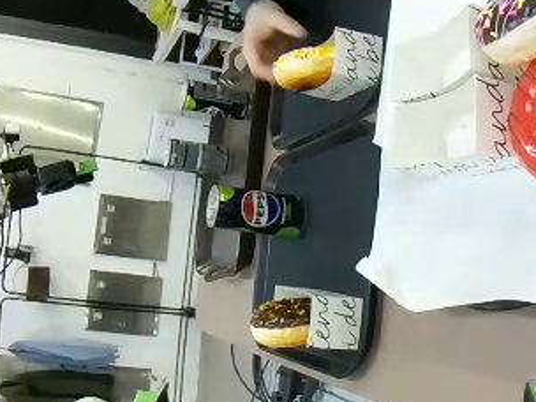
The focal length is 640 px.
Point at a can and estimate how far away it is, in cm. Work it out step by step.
Location: (267, 212)
Edge pixels: (206, 204), (302, 217)
Size in the image = √((302 - 206)² + (217 - 204)²) = 97 px
True size ≈ 11.8 cm
Depth = focal length · true size / size in the image = 640 · 11.8 / 97 = 77.9 cm
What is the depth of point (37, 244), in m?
3.366
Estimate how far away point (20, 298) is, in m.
3.307
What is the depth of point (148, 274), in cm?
357.9
